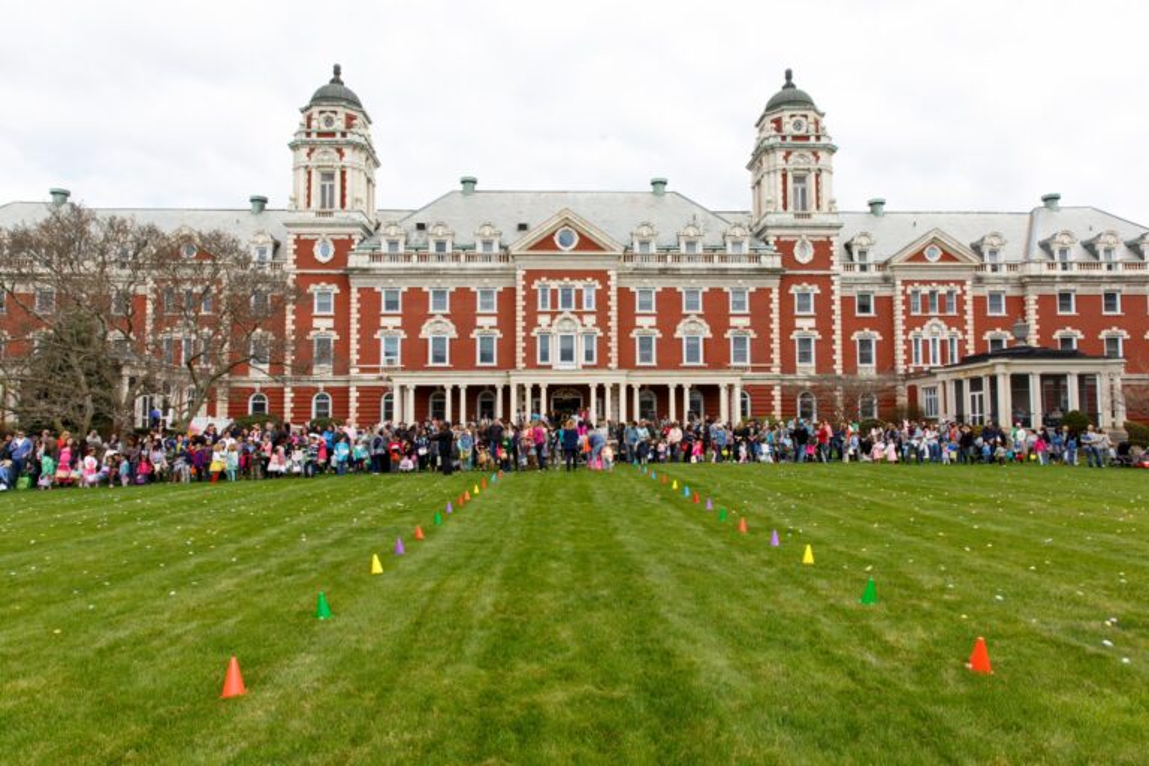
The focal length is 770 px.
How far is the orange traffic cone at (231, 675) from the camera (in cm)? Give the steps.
Opposite edges: (234, 655), (226, 699)
Actual size ≈ 32.5 cm
Size in pixels = √((234 − 226)² + (699 − 655)²) = 45 px
Depth = focal length × actual size ÷ size in pixels = 770 × 32.5 ÷ 45 = 556.1 cm
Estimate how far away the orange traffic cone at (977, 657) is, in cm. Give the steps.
Opposite edges: (979, 636), (984, 674)
Actual size ≈ 29.5 cm
Size in pixels = √((984 − 979)² + (674 − 636)²) = 38 px
Depth = focal length × actual size ÷ size in pixels = 770 × 29.5 ÷ 38 = 597.8 cm
